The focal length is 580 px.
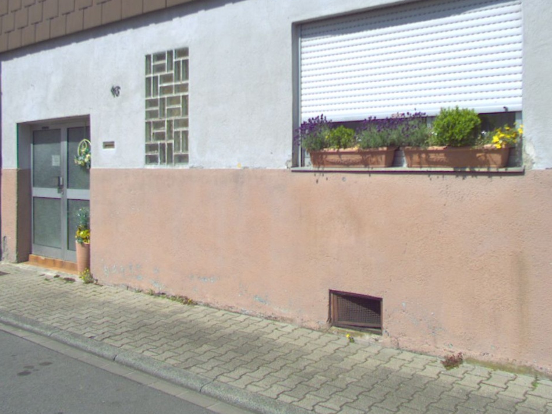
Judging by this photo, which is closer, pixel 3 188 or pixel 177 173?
pixel 177 173

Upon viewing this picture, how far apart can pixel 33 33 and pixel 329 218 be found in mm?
5348

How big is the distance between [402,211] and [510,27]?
5.00 feet

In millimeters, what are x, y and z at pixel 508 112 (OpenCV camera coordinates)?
(1719, -684, 4340)

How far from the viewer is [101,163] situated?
708 cm

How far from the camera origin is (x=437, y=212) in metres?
4.43

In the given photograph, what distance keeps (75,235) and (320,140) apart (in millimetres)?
4403

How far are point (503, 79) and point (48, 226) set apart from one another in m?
7.10

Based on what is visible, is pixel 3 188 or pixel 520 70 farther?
pixel 3 188

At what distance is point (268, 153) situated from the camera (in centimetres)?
543

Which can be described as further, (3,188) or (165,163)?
(3,188)

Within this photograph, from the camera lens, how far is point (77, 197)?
7.78 meters

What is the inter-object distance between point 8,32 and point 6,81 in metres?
0.73

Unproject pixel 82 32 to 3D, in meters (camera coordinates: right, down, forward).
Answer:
(-2.48, -2.17, 7.23)

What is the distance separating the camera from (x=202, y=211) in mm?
5978

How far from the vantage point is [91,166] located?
721 cm

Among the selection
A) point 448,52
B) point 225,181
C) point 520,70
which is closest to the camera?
point 520,70

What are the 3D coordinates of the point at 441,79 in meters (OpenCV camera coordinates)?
(1.28, -0.96, 4.50)

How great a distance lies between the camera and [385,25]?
476cm

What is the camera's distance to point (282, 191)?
210 inches

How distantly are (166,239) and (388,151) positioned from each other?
2.79 m

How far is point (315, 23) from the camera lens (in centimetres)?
520

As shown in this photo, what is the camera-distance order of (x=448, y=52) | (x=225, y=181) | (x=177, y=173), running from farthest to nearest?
(x=177, y=173)
(x=225, y=181)
(x=448, y=52)
